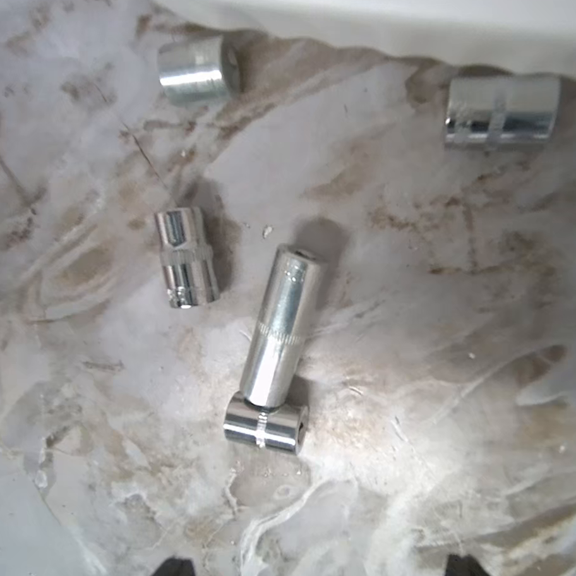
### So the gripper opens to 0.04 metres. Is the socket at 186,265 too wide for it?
No.

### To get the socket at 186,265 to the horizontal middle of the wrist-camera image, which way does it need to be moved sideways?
Right.

